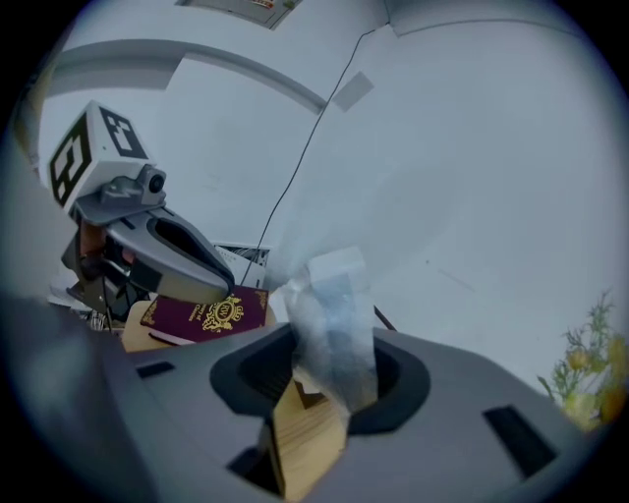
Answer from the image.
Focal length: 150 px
[INFO] Euclidean the maroon booklet at pixel (206, 316)–the spot at (412, 331): 467 mm
[INFO] measured depth of the spot at (287, 234): 768 mm
[INFO] closer to viewer the maroon booklet at pixel (206, 316) vs the spot at (366, 170): The maroon booklet at pixel (206, 316)
[INFO] depth at the spot at (195, 324): 193 mm
[INFO] range to the spot at (416, 154): 329 mm
[INFO] depth order the spot at (412, 331) vs the spot at (389, 139) - farther: The spot at (389, 139)
[INFO] the spot at (428, 152) distance to camera: 300 mm
[INFO] Euclidean the spot at (416, 154)–the spot at (287, 234): 646 mm
